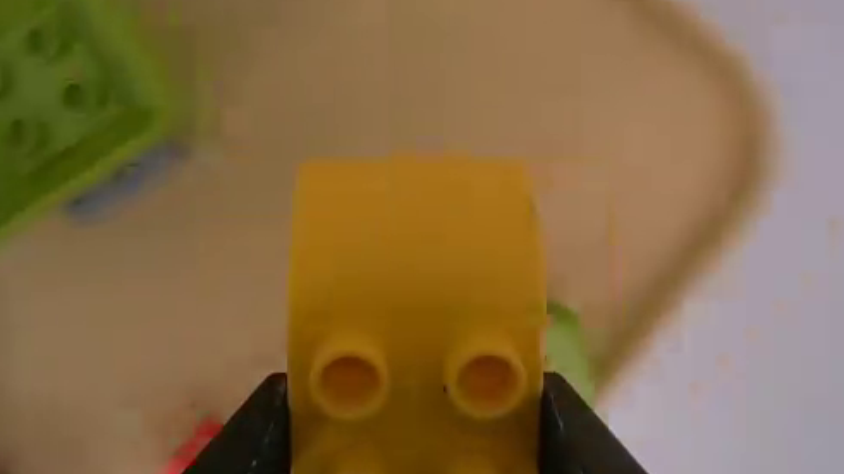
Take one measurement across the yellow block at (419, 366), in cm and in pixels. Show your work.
Physical size: about 3.1 cm
Edges: (289, 366), (542, 366)
Size in pixels = 542 - 289 = 253 px
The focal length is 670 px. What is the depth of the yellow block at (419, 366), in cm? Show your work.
Depth = focal length * physical size / size in pixels = 670 * 3.1 / 253 = 8.2 cm
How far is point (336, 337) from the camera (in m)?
0.08
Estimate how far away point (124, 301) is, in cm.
18.9
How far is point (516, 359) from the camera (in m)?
0.08
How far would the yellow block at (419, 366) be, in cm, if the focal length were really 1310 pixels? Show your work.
Depth = focal length * physical size / size in pixels = 1310 * 3.1 / 253 = 16.1 cm
